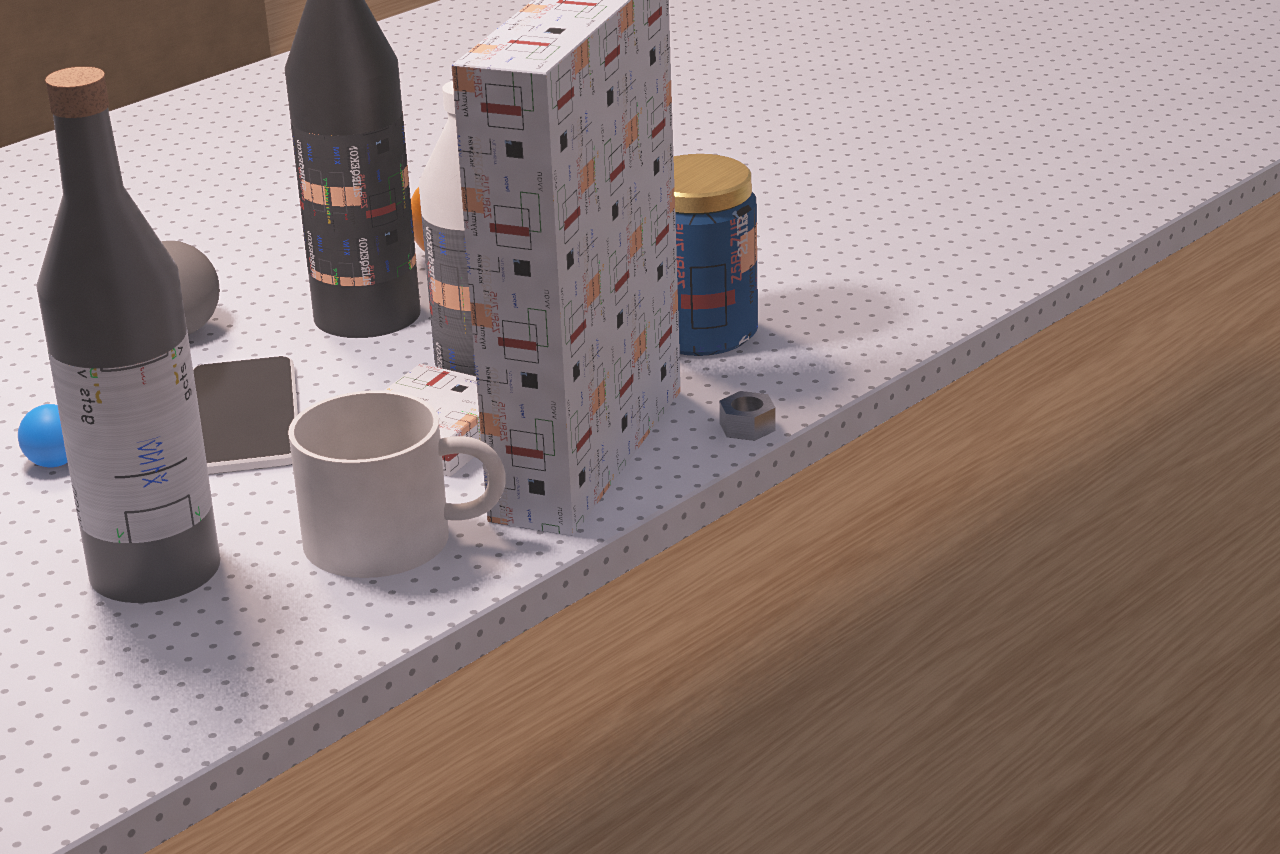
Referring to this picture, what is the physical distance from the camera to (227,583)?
1.31 metres

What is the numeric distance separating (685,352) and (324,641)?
1.272ft

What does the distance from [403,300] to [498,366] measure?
300 mm

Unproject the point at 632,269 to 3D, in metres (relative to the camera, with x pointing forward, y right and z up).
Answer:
(1.375, -0.005, 0.095)

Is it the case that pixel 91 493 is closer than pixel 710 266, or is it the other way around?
pixel 91 493

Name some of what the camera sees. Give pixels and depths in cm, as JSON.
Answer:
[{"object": "box", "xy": [569, 247], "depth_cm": 127.1}, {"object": "ball", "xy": [42, 436], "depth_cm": 141.4}]

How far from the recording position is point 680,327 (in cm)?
152.8

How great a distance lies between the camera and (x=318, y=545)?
4.308 feet

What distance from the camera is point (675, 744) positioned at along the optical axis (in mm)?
2493

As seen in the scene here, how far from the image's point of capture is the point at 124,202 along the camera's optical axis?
1.21 metres

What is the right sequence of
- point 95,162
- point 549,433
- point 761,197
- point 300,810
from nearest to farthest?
point 95,162 < point 549,433 < point 761,197 < point 300,810

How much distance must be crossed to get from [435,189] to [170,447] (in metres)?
0.27

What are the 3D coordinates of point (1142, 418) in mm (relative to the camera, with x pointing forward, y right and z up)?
(3100, 683, 12)

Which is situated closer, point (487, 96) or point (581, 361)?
point (487, 96)

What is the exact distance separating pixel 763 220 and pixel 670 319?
0.30 m

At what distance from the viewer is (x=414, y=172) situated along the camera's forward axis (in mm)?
1847

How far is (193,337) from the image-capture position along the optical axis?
5.233ft

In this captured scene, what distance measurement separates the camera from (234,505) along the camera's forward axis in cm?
138.9
